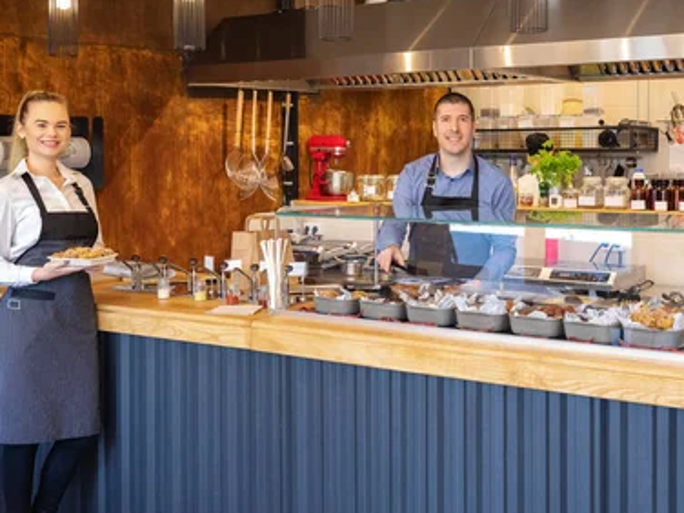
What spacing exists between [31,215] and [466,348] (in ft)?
5.27

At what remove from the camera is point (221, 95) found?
20.9 ft

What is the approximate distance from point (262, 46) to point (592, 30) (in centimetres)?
196

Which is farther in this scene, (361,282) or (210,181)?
(210,181)

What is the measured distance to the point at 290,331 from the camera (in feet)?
11.2

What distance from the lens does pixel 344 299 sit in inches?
134

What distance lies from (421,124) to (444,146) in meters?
3.62

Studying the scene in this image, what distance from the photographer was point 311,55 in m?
5.83

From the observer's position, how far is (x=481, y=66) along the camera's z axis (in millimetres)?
5155

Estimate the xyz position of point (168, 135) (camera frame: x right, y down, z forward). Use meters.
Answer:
(-0.93, -0.65, 6.03)

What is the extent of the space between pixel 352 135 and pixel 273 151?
0.75m

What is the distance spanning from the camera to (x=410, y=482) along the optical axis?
3246 mm

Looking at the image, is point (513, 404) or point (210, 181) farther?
point (210, 181)

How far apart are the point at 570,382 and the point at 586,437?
0.53 ft

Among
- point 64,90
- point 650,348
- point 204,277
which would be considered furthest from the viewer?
point 64,90

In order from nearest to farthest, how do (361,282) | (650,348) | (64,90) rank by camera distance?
(650,348) → (361,282) → (64,90)

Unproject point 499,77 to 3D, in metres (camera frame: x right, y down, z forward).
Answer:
(0.80, -0.91, 5.62)

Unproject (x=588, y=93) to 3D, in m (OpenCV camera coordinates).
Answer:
(1.68, -1.11, 7.53)

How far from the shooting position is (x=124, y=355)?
13.1ft

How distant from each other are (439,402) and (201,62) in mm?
3512

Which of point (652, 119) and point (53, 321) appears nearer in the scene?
point (53, 321)

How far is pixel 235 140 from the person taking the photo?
21.1 feet

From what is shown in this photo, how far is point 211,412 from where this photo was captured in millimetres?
3761
